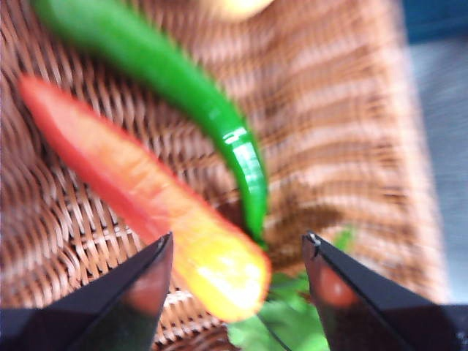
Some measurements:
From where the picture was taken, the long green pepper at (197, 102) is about 15.5 centimeters away.
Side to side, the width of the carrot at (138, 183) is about 3.0 centimeters.
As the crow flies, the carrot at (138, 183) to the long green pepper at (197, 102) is 4.6 centimeters.
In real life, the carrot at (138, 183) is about 14.5 centimeters long.
